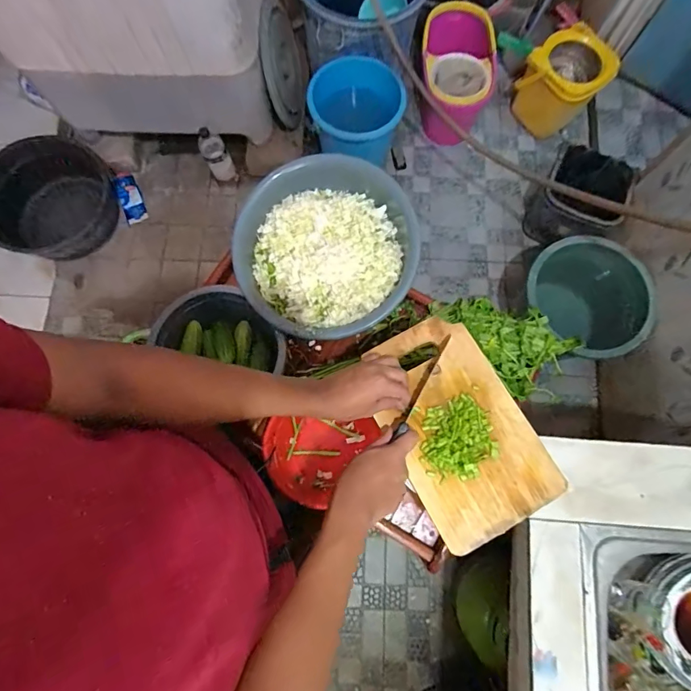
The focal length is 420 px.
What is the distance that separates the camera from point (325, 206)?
0.737m

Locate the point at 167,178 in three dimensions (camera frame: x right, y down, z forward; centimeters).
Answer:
(-64.5, -60.5, 152.0)

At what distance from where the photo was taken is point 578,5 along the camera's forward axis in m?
1.587

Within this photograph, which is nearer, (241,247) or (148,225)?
(241,247)

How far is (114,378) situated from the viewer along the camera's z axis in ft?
1.179

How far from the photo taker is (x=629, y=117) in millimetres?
1557

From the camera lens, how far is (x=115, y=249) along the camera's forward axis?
1528mm

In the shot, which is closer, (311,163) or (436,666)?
(311,163)

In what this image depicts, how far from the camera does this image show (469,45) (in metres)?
1.482

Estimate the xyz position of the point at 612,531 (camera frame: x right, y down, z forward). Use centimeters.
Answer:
(42.2, 29.5, 65.7)

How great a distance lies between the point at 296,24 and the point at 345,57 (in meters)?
0.442

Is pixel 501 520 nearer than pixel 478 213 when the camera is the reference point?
Yes

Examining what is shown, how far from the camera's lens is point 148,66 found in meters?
1.147

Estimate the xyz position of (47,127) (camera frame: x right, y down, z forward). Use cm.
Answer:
(-119.0, -87.2, 168.1)

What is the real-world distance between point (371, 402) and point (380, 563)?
93.0 centimetres

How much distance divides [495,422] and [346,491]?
24.1cm

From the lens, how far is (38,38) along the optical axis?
1.113 m

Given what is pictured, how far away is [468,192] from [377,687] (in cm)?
159.6

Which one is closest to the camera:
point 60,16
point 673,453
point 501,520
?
point 501,520

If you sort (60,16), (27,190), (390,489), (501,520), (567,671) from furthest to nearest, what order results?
(27,190) > (60,16) > (567,671) > (501,520) > (390,489)

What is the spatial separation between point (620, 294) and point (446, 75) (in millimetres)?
918

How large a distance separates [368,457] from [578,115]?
1622mm

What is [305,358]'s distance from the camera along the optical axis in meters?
0.796
